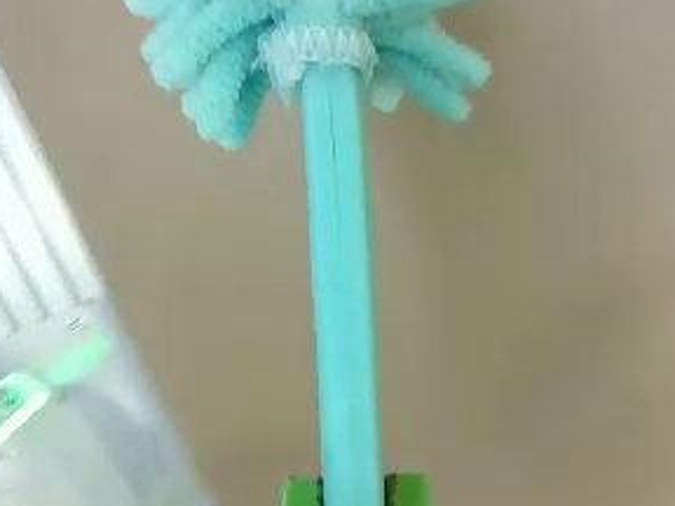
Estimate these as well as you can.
(1) Checking: how far is the surface at (59, 467) from my camera right now?
Solution: 529mm
(2) Checking: how far is the surface at (401, 66) from my camera right now?
Solution: 138mm
(3) Checking: how far is the surface at (155, 420) from my camera right now?
Solution: 593mm
(4) Checking: how far is the surface at (528, 118) from my camera right now?
Solution: 366mm
(5) Checking: how far is the surface at (268, 411) from my camera right now?
Solution: 428mm
(6) Checking: how far is the surface at (507, 357) from my camera right now?
Solution: 402mm
(7) Along the viewing direction, how far away is the surface at (134, 490)?
Solution: 585mm
(8) If you measured straight from the surface at (401, 66) to the surface at (507, 357) with a ruler, what would you get?
Solution: 286mm
